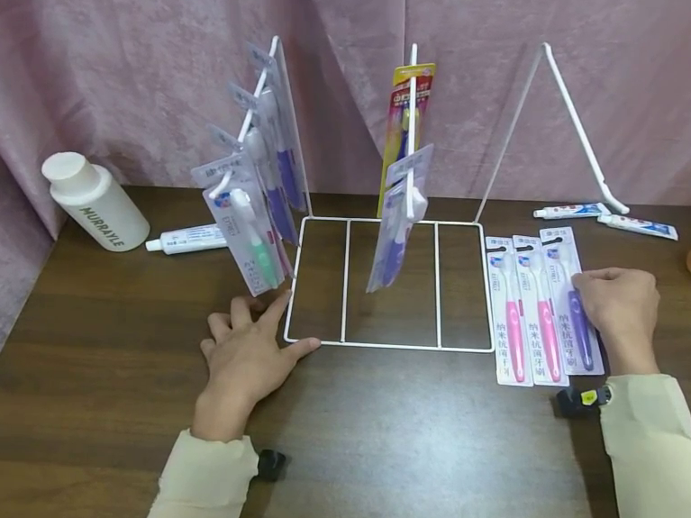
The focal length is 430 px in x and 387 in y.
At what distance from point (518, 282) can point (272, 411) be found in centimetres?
35.7

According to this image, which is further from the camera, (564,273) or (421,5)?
(564,273)

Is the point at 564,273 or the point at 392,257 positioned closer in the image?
the point at 392,257

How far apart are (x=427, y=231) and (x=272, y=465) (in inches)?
15.07

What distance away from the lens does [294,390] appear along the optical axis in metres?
0.505

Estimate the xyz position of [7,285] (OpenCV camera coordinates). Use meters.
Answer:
(-0.437, 0.038, 0.564)

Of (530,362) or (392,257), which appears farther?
(530,362)

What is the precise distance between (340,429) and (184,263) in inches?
12.85

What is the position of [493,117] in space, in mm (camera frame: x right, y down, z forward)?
(172, -182, 509)

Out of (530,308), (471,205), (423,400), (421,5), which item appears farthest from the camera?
(471,205)

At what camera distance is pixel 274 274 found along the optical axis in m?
0.452

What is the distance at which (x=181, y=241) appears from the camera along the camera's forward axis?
1.955 feet

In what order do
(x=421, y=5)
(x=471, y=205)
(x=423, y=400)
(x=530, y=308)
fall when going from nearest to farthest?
1. (x=421, y=5)
2. (x=423, y=400)
3. (x=530, y=308)
4. (x=471, y=205)

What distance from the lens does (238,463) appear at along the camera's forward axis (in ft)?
1.261

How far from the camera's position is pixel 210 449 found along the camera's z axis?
0.375 metres

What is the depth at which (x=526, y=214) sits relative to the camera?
63.9cm

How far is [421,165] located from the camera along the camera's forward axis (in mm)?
309

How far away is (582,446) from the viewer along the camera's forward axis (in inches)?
17.44

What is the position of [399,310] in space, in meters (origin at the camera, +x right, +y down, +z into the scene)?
(0.069, 0.073, 0.550)

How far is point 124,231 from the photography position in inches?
23.07

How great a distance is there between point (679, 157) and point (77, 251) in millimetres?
820

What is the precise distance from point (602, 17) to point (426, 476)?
0.512 metres

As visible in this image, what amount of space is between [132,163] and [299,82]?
30.3 cm
